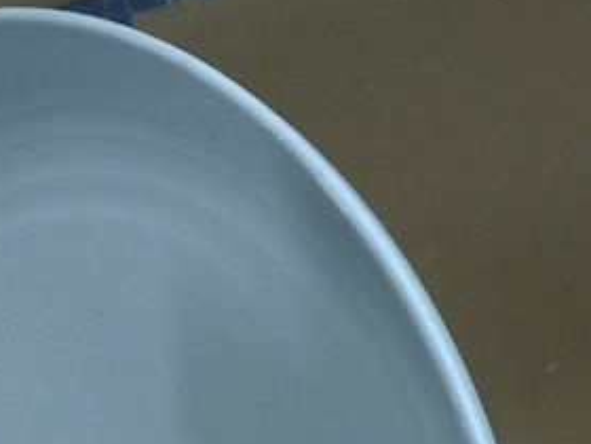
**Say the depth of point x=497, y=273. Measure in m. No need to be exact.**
~0.25 m

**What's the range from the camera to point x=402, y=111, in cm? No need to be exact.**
~26 cm

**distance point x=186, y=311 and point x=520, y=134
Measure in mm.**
~101 mm

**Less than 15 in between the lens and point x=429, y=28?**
yes

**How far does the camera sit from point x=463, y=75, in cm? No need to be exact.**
~25 cm

